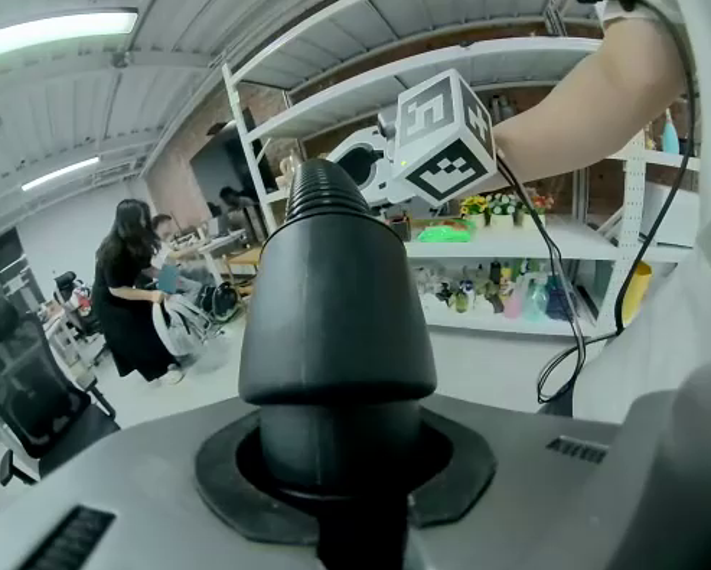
The camera is separated from pixel x=300, y=130 by 1.3 meters.
Pixel x=459, y=274 is at a depth of 1.5 meters.
A string stretched from the smooth tapered cuff at x=333, y=296 to pixel x=300, y=130 would measure 1.7 meters.
